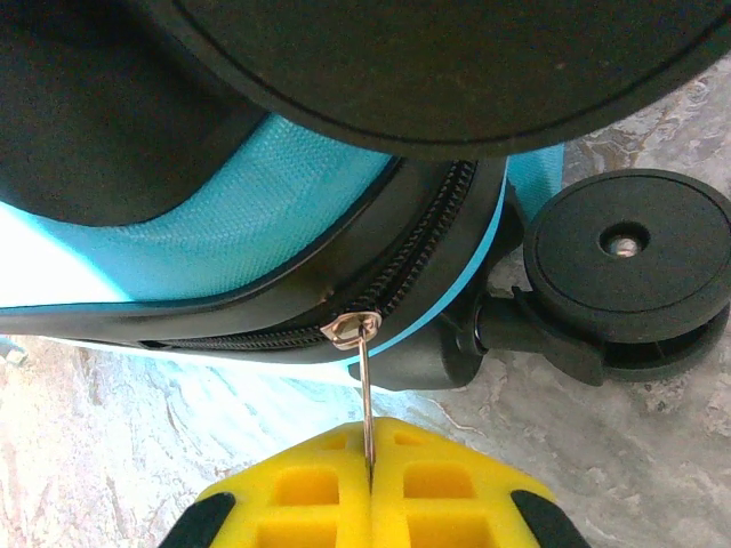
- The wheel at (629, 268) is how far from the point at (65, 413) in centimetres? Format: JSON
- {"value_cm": 38.2}
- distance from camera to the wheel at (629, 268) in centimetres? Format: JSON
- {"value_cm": 11.8}
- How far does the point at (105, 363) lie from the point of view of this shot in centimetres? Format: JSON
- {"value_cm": 33.5}
